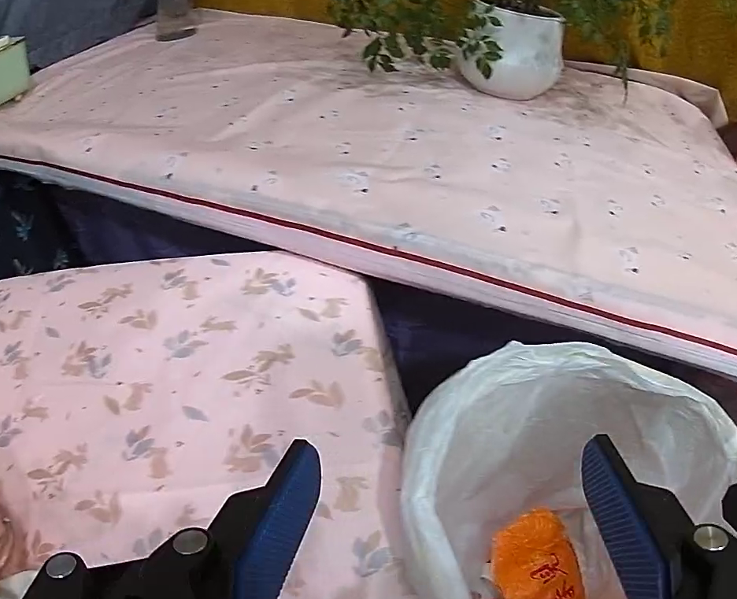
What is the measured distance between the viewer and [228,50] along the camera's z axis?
0.804m

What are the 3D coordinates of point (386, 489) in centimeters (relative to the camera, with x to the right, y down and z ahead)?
(0.8, 11.0, 26.5)

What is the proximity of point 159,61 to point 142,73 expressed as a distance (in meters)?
0.070

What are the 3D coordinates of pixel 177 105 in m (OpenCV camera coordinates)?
(-0.274, -0.267, 0.602)

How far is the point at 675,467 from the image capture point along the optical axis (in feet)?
1.012

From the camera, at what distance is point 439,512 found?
23.9 centimetres

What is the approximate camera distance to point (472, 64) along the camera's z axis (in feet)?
2.053

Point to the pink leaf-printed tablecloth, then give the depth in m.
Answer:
[132,371], 0.323 m

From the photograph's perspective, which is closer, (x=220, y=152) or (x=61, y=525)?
(x=61, y=525)

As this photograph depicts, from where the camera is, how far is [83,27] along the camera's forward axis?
0.871 metres

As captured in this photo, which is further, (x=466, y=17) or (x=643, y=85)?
(x=643, y=85)

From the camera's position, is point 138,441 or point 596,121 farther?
point 596,121

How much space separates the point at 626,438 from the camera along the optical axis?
34.2cm

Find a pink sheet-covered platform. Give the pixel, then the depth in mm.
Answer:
[368, 159], 482 mm

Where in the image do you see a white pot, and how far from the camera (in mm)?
(514, 49), 584 mm

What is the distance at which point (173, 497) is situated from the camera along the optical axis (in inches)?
10.10

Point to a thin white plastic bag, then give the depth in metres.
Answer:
(612, 371), 0.318 metres

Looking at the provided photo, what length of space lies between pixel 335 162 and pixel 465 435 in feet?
0.964

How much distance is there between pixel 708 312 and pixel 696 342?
0.031 m

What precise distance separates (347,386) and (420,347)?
0.155m

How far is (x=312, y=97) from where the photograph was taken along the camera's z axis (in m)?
0.611
